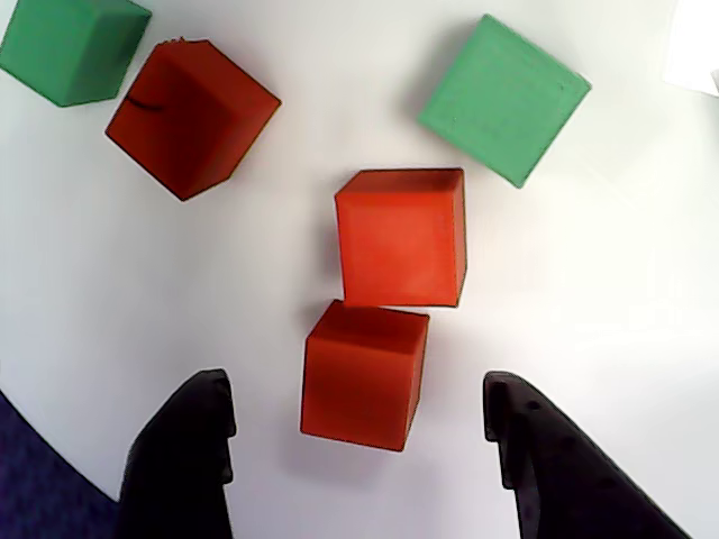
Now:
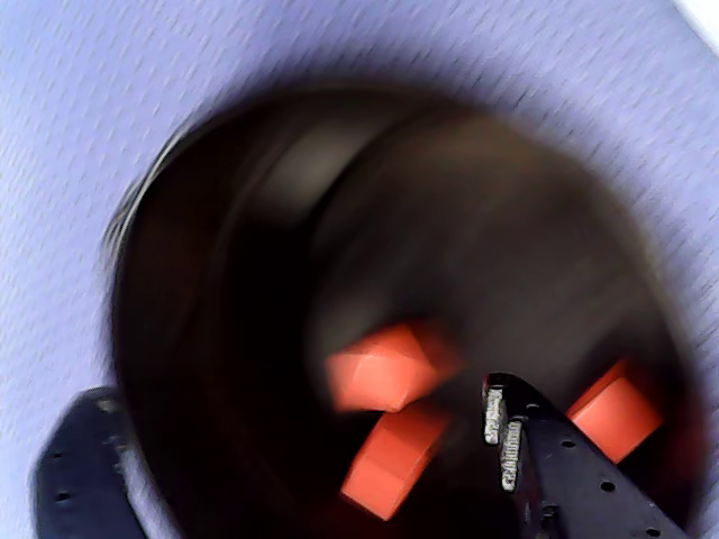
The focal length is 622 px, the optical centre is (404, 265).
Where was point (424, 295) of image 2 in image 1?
out of view
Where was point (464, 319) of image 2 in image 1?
out of view
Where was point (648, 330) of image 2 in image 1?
out of view
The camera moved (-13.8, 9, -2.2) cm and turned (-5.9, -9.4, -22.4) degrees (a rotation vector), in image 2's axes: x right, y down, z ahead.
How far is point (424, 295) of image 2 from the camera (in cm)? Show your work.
Match in image 1: out of view, so can't triangulate
Depth ~ 24.3 cm
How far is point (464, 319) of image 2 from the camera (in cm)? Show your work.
Match in image 1: out of view, so can't triangulate
Depth ~ 23.9 cm
